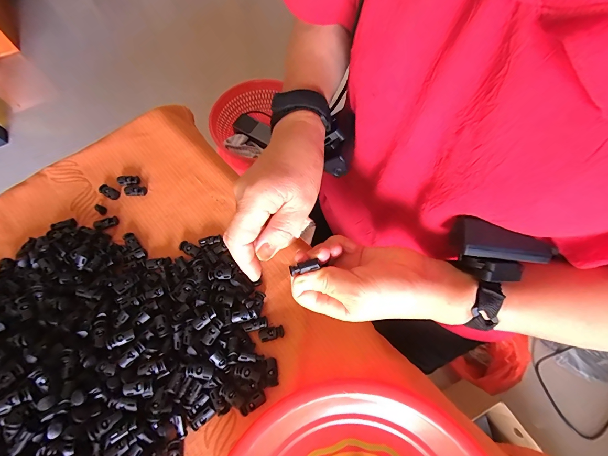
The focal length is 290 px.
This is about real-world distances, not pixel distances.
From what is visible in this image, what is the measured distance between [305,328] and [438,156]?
0.735 ft

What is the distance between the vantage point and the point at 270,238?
0.249 metres

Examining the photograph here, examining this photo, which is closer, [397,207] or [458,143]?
[458,143]

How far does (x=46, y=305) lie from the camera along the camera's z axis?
12.08 inches

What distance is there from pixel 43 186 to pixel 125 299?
228 millimetres

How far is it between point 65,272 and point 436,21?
0.428 m

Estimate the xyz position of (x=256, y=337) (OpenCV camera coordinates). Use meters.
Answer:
(-0.053, 0.121, 0.322)

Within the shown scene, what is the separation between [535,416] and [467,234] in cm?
113.3

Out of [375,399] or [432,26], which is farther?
[375,399]

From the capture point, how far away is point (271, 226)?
248mm

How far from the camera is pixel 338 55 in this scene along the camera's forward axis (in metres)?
0.313

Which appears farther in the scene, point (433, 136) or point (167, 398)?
point (167, 398)

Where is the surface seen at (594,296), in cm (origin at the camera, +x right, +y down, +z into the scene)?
(23.3, 5.5, 23.5)

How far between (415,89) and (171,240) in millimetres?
323

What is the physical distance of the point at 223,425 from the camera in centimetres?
29.8

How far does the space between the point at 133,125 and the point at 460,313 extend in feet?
1.618

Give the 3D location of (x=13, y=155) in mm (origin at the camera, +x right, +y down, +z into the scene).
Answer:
(-1094, -271, 1101)

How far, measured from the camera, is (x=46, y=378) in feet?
0.883

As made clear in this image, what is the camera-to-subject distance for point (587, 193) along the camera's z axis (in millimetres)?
172

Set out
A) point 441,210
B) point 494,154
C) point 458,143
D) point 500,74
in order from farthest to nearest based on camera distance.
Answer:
point 441,210, point 458,143, point 494,154, point 500,74

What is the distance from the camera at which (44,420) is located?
0.263m

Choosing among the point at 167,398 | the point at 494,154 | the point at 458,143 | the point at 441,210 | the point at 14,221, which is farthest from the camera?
the point at 14,221

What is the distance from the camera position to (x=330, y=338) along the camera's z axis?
32.9 cm
